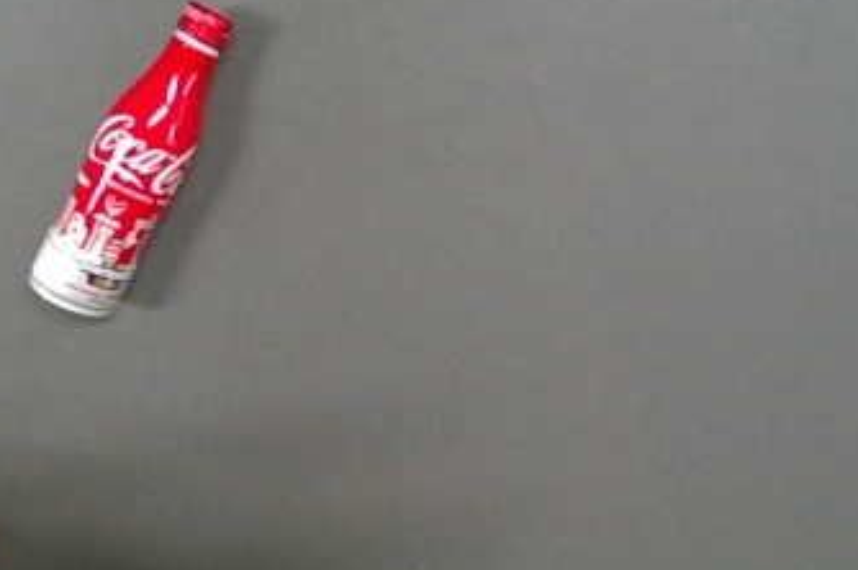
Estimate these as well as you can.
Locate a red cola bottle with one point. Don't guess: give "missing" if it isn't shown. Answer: (129, 170)
